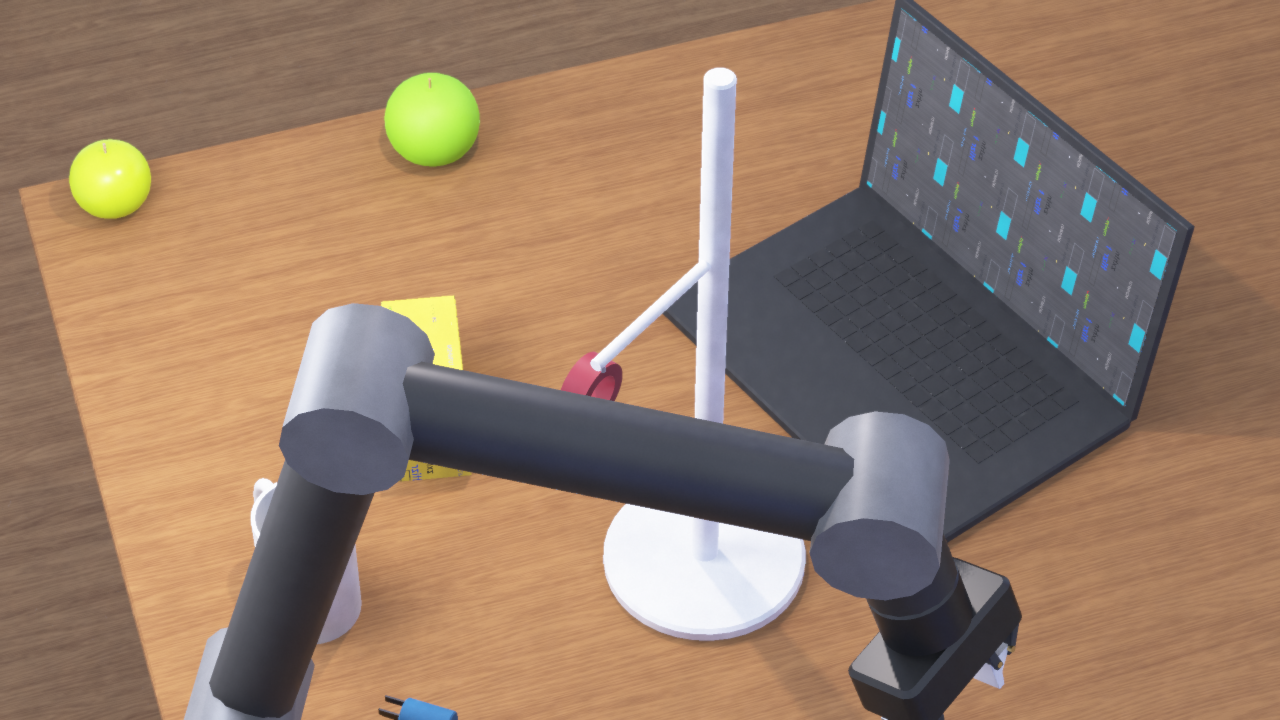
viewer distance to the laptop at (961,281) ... 2.54 m
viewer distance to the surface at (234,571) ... 2.35 m
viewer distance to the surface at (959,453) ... 2.42 m
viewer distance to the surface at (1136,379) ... 2.41 m
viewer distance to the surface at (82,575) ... 3.42 m
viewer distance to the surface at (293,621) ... 1.97 m
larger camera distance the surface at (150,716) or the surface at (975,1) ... The surface at (150,716)
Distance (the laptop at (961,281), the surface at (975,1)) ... 0.38 m
